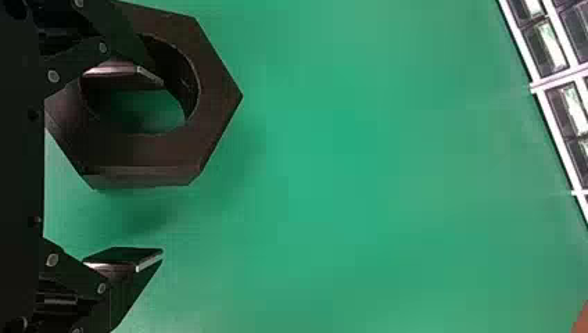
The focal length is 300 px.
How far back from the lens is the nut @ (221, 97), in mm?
161
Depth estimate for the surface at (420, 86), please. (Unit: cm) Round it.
31
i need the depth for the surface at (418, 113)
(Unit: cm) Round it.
30
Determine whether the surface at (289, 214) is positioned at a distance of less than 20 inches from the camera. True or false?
true
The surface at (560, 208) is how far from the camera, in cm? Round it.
41
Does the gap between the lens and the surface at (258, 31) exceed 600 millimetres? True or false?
false
